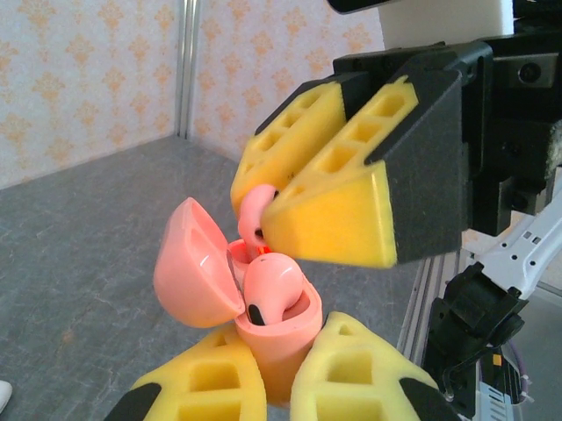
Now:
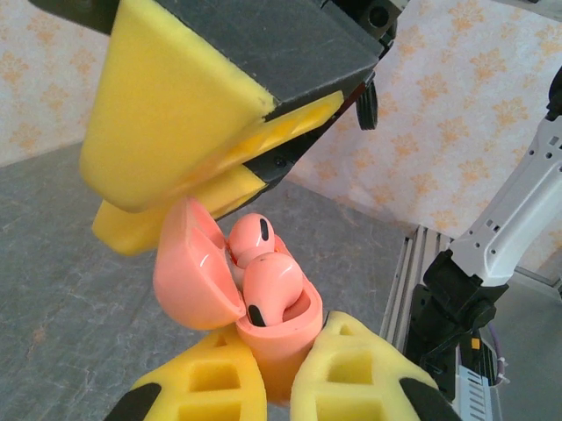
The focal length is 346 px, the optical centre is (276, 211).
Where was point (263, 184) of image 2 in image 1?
moved
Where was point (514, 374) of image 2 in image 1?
[538, 394]
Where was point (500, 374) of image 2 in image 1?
[524, 393]
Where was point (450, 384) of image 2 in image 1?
[470, 400]
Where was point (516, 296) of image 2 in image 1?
[544, 313]
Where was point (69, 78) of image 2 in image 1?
[100, 95]
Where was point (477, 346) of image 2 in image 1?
[498, 363]
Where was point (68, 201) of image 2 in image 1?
[96, 210]
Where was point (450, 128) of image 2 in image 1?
hidden
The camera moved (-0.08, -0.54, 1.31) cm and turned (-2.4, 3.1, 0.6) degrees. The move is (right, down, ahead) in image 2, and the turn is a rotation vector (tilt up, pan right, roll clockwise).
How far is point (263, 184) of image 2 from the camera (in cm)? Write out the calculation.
Match in image 1: it moved, so can't triangulate
Estimated depth ~ 14.0 cm
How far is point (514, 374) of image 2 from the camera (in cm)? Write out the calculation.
Match in image 1: (538, 394)
Lens distortion: small
With the camera's turn undone = (538, 394) rotated by (2.4, -3.1, -0.6) degrees = (507, 367)
Parallax in x = 507 - 514 = -7 px, too small to triangulate
Estimated depth ~ 50.2 cm
